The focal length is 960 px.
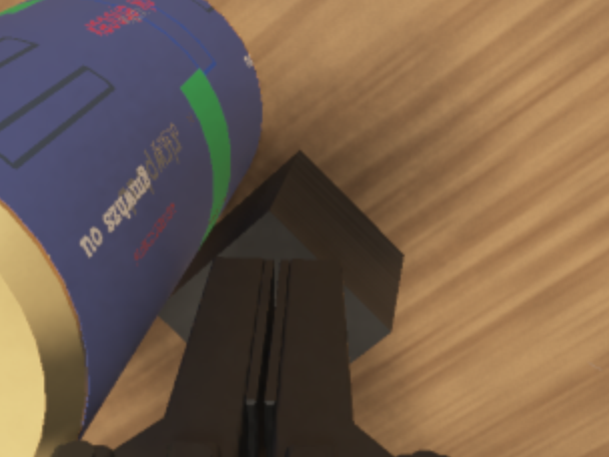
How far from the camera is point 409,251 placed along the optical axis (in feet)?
0.814

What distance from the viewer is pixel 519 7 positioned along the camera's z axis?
0.713ft

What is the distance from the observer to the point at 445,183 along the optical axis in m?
0.239

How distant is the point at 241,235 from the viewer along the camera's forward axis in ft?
0.691

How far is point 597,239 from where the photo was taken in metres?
0.238

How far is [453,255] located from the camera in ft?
0.808

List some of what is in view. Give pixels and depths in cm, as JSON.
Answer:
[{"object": "cube", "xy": [301, 229], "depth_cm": 21.3}]
